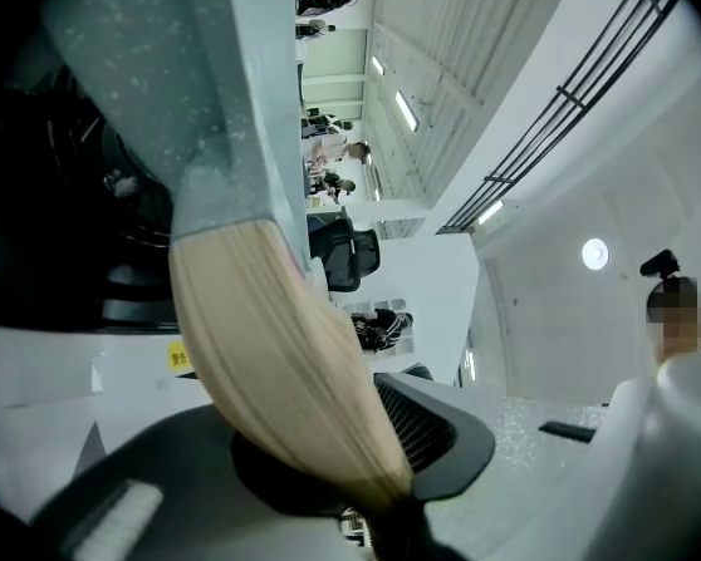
**Camera-to-point 441,344 range (cm)?**
308

**What's the z-distance of point 417,188 from the camera (cm)?**
323

**If I'm looking through this camera, how far away is point 521,284 (cm)?**
359

**How far is point 368,285 from where the picture was taken (cm)?**
323

**Find the real distance, not the image one, between point 411,271 and point 368,285. (Unit: cm)**
83

**From where this photo was taken, how far away is point 412,241 (cm)?**
348

**Can you tell how far point 411,271 is from the camera (cm)?**
331

